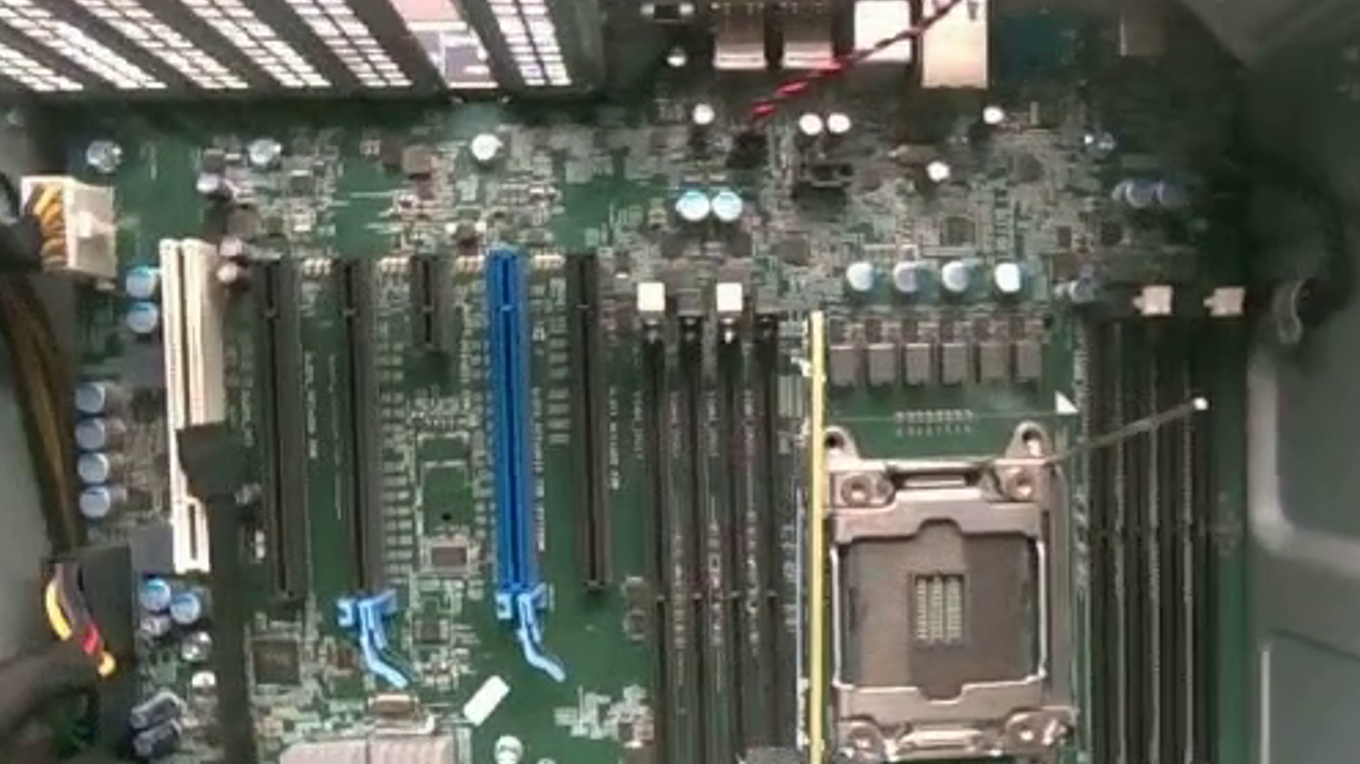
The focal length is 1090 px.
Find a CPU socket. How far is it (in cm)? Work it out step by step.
Location: (954, 600)
Edges: (947, 460), (954, 757)
Size in pixels = √((954 − 947)² + (757 − 460)²) = 297 px
Real size ≈ 8.3 cm
Distance from the camera = focal length × real size ÷ size in pixels = 1090 × 8.3 ÷ 297 = 30.5 cm
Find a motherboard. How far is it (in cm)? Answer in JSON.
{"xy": [438, 518], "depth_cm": 29.4}
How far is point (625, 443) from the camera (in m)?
0.296
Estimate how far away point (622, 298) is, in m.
0.295
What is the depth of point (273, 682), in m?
0.291
